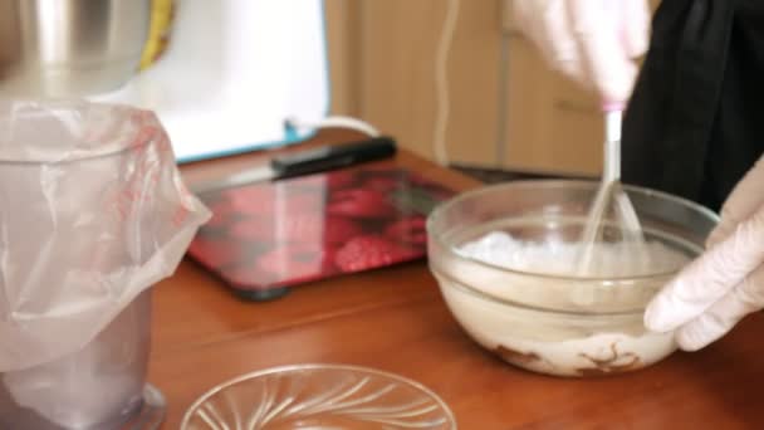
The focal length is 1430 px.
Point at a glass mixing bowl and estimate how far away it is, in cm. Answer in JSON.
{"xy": [551, 298], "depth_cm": 98.3}
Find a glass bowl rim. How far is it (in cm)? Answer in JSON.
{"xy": [553, 185], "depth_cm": 113.3}
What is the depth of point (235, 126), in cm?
144.6
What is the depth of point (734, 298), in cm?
97.6
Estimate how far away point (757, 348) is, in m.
1.05
